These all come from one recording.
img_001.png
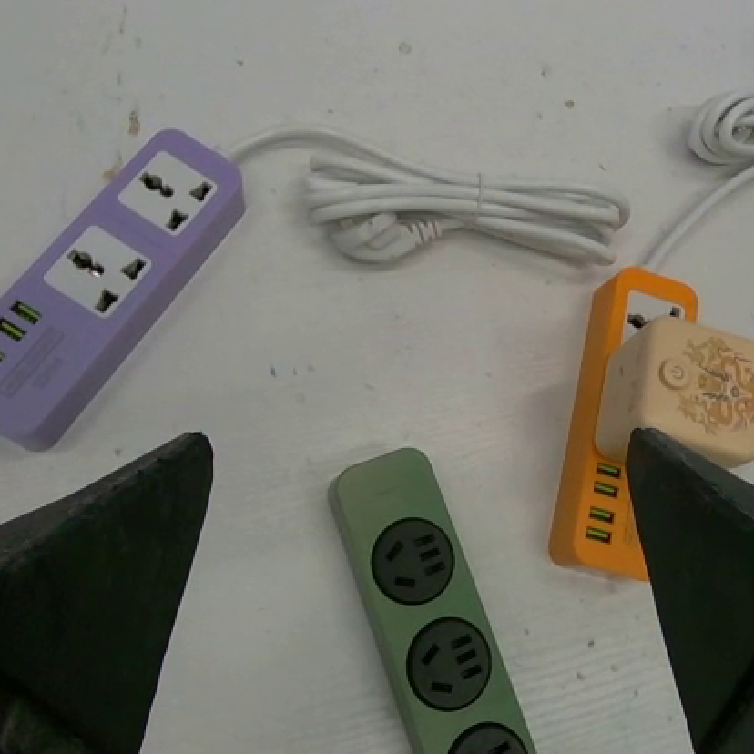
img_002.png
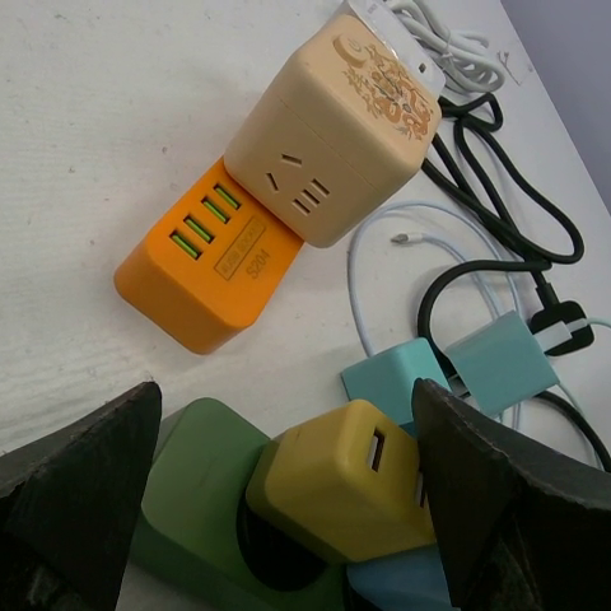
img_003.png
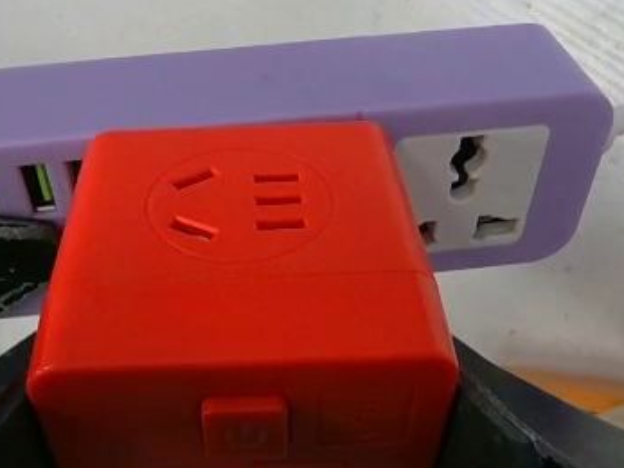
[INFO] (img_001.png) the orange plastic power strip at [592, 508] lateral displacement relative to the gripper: Right 2.8 inches
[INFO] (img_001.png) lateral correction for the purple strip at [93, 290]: Left
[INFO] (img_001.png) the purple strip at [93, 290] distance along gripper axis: 5.5 inches
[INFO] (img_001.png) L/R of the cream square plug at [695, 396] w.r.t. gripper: Right
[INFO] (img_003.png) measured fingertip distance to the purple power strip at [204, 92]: 1.9 inches
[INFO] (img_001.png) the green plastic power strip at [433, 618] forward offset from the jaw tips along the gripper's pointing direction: 1.1 inches
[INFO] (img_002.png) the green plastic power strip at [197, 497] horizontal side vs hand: Left
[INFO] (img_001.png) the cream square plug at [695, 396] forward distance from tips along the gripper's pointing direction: 3.7 inches
